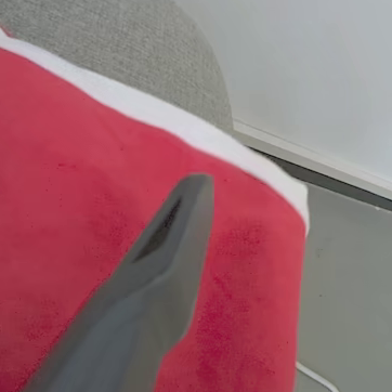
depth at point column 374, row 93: 25.5in
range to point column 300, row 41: 23.3in
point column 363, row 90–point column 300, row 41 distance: 4.6in
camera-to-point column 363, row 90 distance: 25.4in
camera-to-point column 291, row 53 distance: 24.1in
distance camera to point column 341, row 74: 25.2in
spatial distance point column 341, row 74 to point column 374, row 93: 2.0in
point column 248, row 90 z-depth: 26.6in
